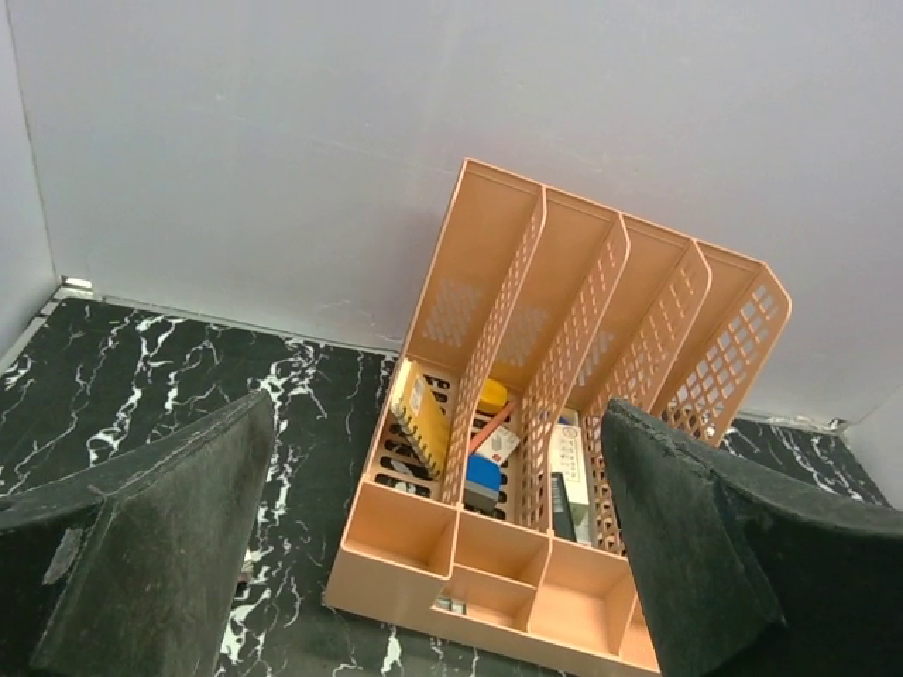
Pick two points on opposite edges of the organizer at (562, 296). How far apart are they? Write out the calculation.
Real size: about 41.4 cm
Opposite edges: (489, 649), (633, 218)
Size in the image = sqrt((633 - 489)^2 + (649 - 218)^2) = 454 px
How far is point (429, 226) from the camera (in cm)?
63.5
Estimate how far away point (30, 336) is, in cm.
56.2
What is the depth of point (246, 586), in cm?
43.9
